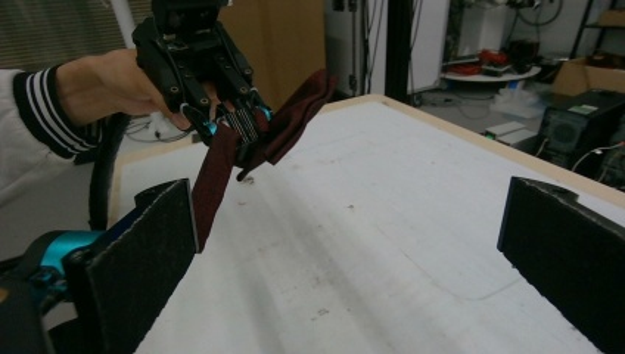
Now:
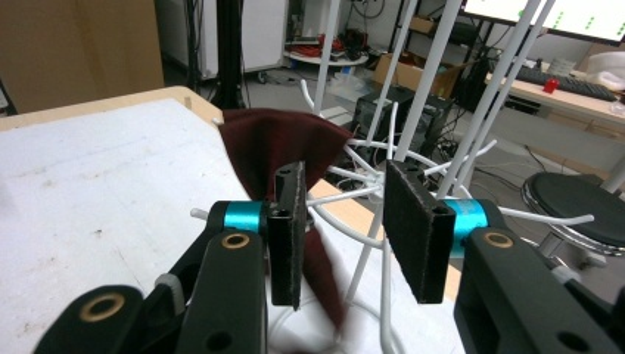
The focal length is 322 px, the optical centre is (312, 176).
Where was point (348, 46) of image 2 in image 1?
[514, 59]
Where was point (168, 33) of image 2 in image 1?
[331, 66]
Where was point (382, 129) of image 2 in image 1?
[583, 141]
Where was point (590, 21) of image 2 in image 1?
out of view
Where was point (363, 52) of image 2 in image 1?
[534, 63]
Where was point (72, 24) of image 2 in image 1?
[263, 65]
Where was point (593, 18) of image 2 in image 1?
out of view
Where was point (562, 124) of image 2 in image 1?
out of view
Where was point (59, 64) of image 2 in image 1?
hidden
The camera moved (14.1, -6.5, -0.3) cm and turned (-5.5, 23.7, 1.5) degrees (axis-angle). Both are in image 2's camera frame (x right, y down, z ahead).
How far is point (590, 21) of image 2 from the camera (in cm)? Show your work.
Match in image 1: out of view, so can't triangulate
Depth ≈ 121.3 cm
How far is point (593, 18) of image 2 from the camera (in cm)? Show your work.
Match in image 1: out of view, so can't triangulate
Depth ≈ 120.6 cm
